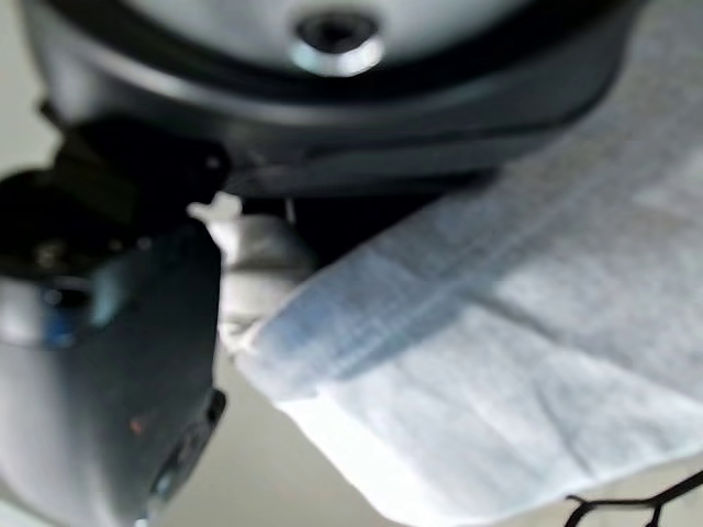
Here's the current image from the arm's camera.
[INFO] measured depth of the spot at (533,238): 83 millimetres.
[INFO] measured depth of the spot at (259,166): 68 millimetres.
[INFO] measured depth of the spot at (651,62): 66 millimetres.
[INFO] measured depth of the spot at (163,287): 60 millimetres.
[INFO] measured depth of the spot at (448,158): 70 millimetres.
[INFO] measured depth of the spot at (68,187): 48 millimetres.
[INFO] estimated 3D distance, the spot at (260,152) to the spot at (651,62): 80 millimetres.
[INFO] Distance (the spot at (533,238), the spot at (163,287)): 84 millimetres.
